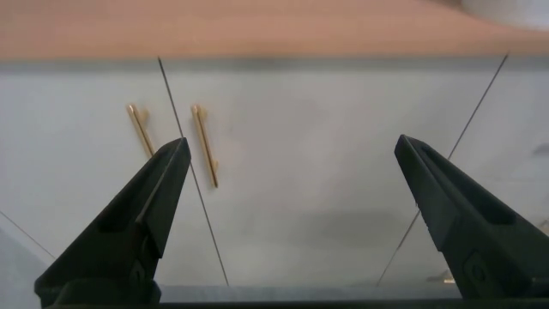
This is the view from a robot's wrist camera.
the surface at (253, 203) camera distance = 52 cm.
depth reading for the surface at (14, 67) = 32 cm.
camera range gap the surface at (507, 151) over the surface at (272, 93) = 8 cm.
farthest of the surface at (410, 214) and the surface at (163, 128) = The surface at (410, 214).
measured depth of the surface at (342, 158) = 44 cm.
